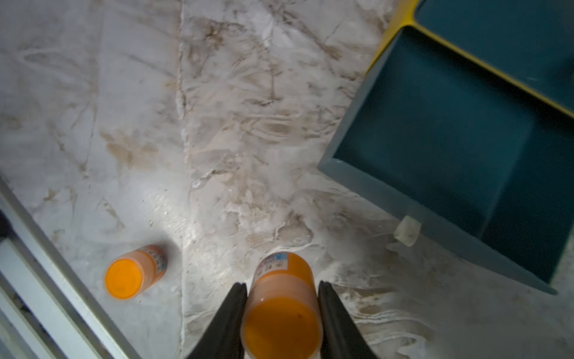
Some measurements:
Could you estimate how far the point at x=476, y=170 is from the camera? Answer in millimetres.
213
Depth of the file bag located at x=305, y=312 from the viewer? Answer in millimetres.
can't see any file bag
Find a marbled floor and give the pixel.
x=248, y=124
